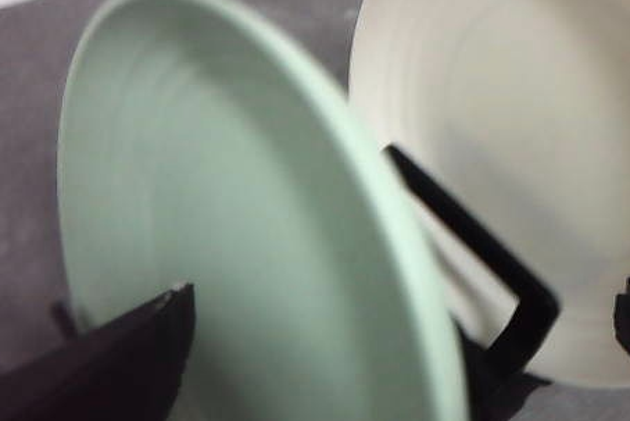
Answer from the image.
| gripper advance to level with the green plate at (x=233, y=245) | 2.9 inches. |
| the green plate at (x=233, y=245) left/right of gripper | Left. |
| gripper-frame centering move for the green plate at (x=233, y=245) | 2.3 inches left, 0.9 inches down. |
